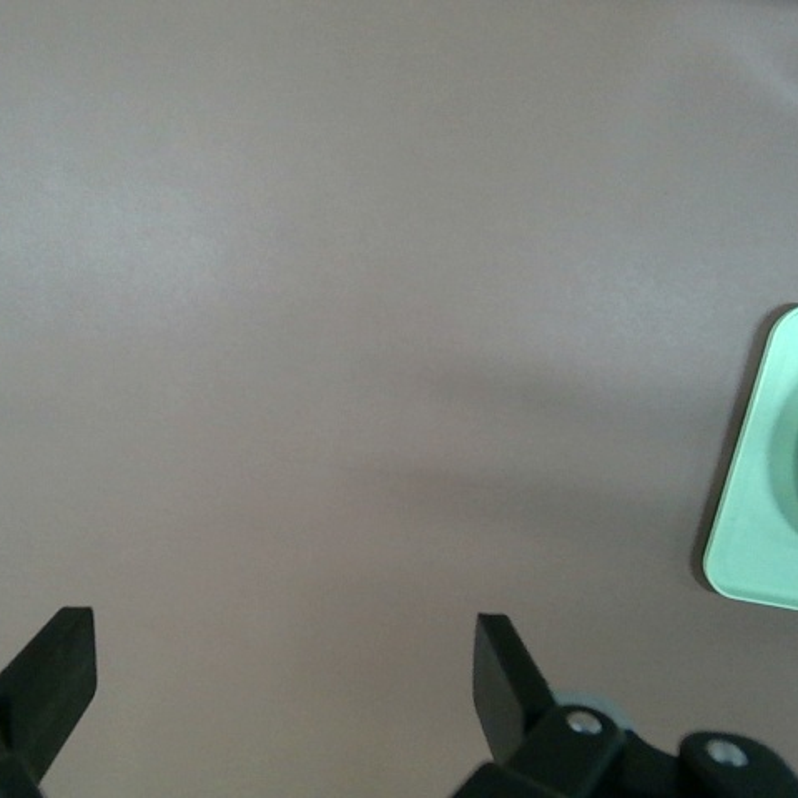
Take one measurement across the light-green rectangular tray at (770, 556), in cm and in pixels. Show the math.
Real size ≈ 25.5 cm
Opposite edges: (778, 323), (778, 605)
Size in the image = 605 - 323 = 282 px
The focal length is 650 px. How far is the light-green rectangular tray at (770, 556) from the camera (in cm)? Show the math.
Distance from the camera = focal length · real size / size in the image = 650 · 25.5 / 282 = 58.8 cm
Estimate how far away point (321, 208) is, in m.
0.533
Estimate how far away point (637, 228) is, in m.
0.537
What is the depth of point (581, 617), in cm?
58.5
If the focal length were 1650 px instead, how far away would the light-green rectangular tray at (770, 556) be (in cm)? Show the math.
Distance from the camera = focal length · real size / size in the image = 1650 · 25.5 / 282 = 149.2 cm
